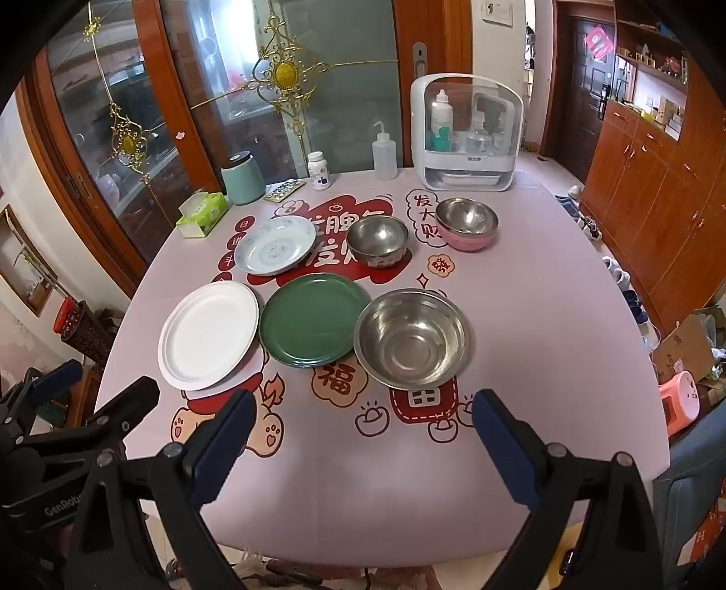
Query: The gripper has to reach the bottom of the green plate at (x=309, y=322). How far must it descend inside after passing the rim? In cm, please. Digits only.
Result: 1.3
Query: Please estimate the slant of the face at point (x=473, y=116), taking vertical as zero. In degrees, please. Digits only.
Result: 12
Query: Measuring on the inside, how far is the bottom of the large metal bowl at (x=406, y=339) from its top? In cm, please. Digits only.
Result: 4.9
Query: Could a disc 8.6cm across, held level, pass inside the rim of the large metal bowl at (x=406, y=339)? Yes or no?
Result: yes
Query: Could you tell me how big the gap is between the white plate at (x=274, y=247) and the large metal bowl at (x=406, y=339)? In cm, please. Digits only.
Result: 20.7
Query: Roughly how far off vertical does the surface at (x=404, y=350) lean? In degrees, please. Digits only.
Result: 85
